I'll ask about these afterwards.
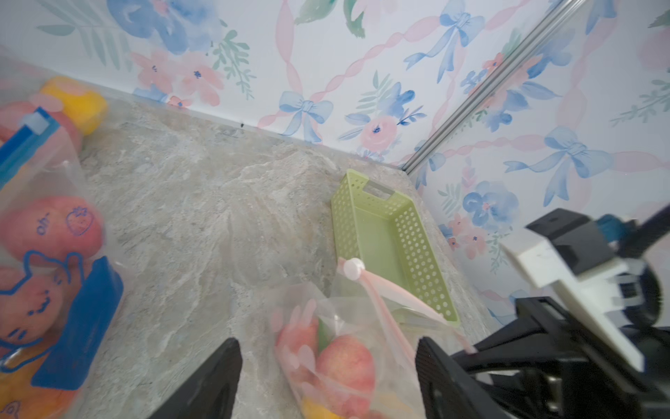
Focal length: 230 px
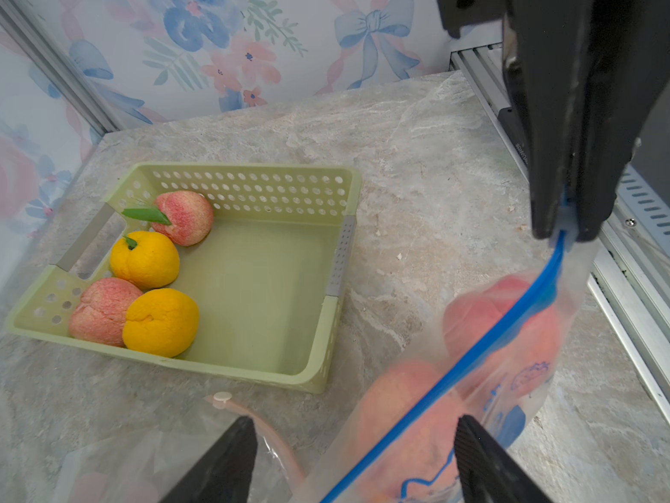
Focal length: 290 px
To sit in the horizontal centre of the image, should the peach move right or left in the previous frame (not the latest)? right
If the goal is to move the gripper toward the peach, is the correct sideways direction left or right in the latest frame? left
